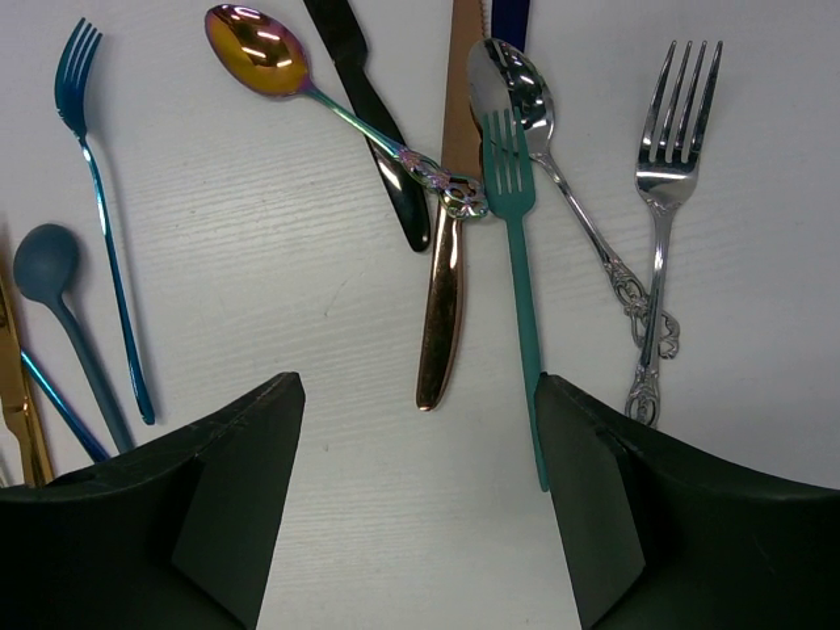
In a Ken Burns effect going from the blue fork @ <76, 58> to the teal fork @ <508, 176>, does the view drift left or right? Return JSON. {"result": "right"}
To approach the silver fork @ <666, 176> from the side away from the teal fork @ <508, 176>, do I come in from the right or left, in the camera view? Return JSON. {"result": "right"}
Using only one horizontal arrow key, which one, right or left, walks a crosshair from the silver fork @ <666, 176> onto the blue fork @ <76, 58>? Return JSON. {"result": "left"}
